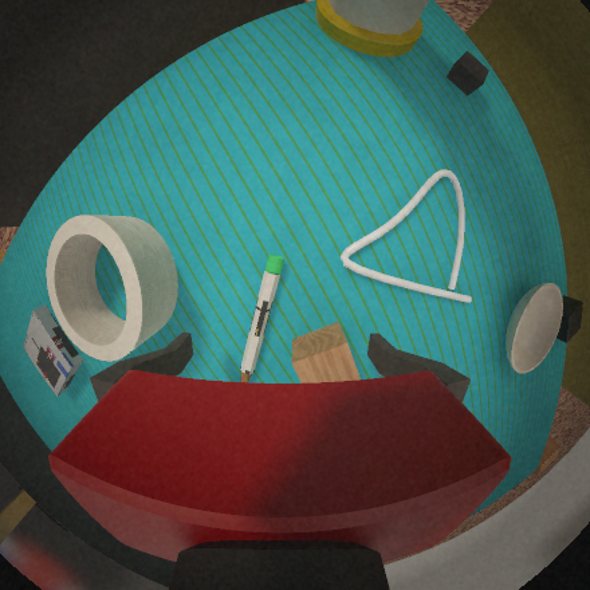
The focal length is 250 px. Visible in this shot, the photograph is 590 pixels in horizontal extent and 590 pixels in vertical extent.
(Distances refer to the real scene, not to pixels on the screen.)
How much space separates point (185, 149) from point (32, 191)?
1.953 ft

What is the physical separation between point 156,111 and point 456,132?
0.238m

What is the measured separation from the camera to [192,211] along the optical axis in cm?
15.5

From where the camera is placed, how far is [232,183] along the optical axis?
0.150 meters

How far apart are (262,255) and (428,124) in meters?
0.160

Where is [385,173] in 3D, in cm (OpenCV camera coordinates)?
(6.3, -8.1, 14.8)

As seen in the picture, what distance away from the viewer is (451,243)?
160 mm

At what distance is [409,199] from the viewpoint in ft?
0.499

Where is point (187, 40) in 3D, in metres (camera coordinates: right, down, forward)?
(-0.192, -0.458, 0.249)

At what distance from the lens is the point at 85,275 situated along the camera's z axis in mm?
154

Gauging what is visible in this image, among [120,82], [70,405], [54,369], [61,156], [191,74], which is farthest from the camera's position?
[61,156]

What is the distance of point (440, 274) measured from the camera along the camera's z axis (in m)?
0.166

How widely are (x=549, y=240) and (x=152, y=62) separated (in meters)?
0.653

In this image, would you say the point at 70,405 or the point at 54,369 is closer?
the point at 54,369

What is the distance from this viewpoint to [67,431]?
23.3 centimetres

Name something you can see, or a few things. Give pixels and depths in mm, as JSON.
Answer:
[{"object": "pencil", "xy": [260, 315], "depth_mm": 163}, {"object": "block", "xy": [323, 356], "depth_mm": 143}, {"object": "cube", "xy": [468, 74], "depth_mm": 103}, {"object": "bowl", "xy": [534, 327], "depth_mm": 175}, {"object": "box", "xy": [51, 350], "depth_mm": 168}]

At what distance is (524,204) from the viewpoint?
149 mm

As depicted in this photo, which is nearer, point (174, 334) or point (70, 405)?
point (174, 334)
